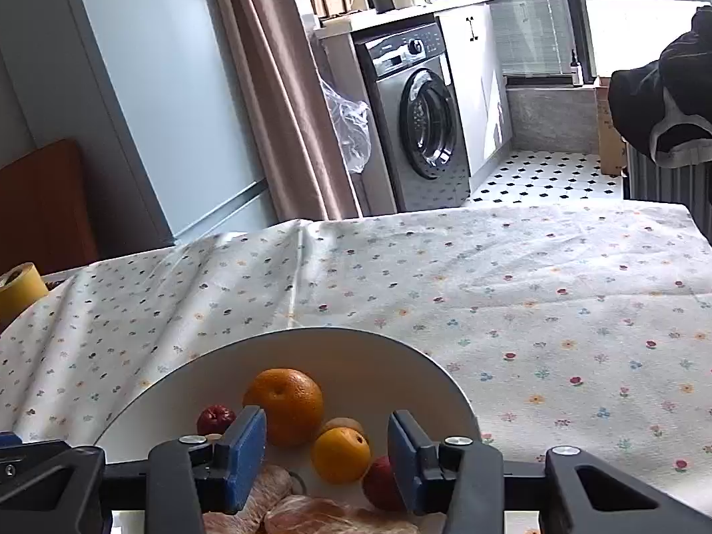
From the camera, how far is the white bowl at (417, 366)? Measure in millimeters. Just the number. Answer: 244
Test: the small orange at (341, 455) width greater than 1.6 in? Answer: no
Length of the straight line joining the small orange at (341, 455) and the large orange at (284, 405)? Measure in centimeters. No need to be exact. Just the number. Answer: 4
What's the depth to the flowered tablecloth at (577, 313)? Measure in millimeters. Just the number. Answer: 292
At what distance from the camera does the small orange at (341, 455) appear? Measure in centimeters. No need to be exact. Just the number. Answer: 22
